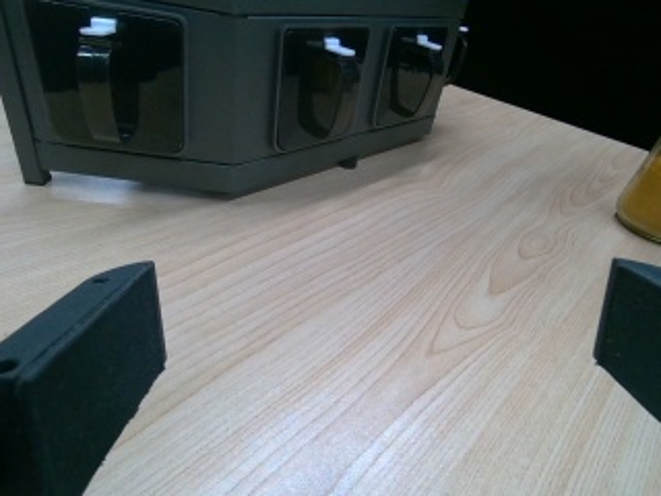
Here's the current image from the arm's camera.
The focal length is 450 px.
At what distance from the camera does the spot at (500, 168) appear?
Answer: 45.3 cm
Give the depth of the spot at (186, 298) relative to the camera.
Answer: 23.8 cm
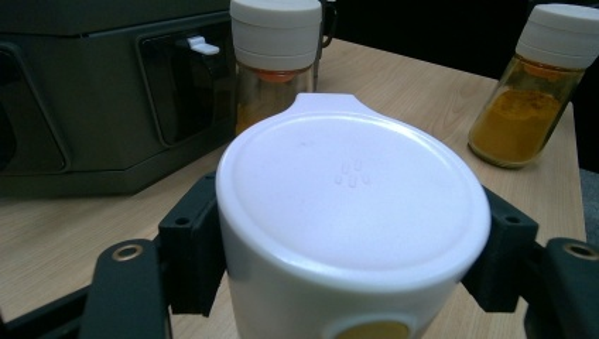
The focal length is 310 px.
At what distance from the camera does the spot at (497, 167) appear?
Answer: 31.2 cm
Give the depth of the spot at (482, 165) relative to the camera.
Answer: 31.4 cm
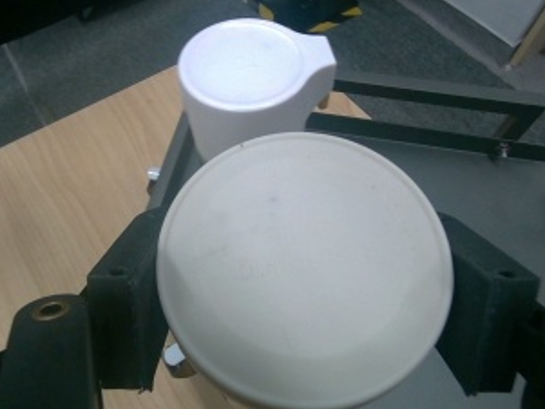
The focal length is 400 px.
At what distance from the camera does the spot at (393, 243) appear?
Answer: 8.9 cm
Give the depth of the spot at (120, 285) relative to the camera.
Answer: 7.2 cm
